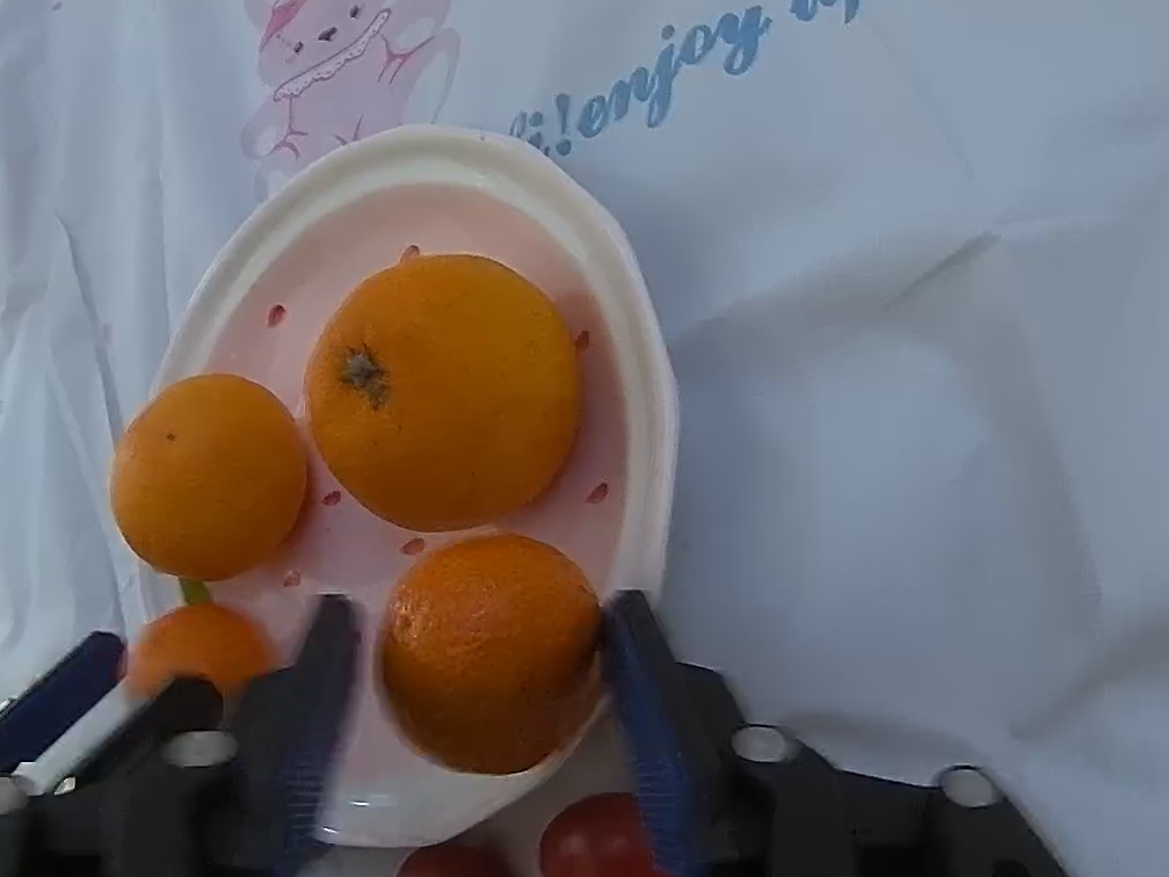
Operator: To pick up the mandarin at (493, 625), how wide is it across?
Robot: 34mm
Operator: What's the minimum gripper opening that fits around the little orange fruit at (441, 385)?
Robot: 60mm
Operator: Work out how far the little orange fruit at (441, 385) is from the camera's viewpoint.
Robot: 141mm
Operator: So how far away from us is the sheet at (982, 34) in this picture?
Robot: 110mm
